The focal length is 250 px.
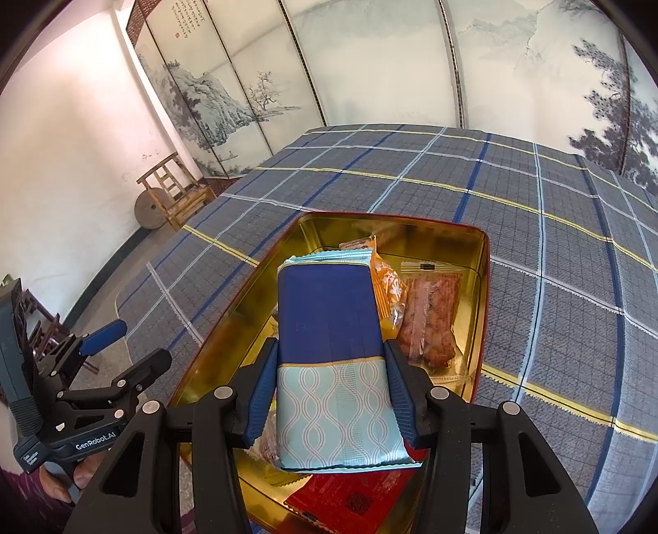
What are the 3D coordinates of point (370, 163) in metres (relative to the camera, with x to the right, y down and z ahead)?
(0.069, -0.195, 0.393)

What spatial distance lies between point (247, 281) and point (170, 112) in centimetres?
196.3

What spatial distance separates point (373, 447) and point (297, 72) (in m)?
1.014

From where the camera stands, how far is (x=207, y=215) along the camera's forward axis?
450mm

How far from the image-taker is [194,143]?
1.449 meters

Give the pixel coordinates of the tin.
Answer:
(481,296)

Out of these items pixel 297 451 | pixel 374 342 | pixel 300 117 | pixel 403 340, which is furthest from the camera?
pixel 300 117

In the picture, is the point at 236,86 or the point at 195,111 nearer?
the point at 236,86

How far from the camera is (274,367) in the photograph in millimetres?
101

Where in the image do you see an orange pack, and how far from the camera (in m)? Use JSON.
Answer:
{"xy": [389, 288], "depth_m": 0.165}

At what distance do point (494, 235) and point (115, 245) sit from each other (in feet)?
10.711

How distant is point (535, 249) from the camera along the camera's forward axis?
19.4 centimetres

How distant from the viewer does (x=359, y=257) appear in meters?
0.146

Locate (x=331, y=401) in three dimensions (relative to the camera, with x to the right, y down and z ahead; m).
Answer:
(0.001, 0.050, 0.095)

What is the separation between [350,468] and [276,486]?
0.098m

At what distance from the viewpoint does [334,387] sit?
0.322ft

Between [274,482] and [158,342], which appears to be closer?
[274,482]

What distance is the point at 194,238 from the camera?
0.400 meters

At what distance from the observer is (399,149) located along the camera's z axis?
40.8cm
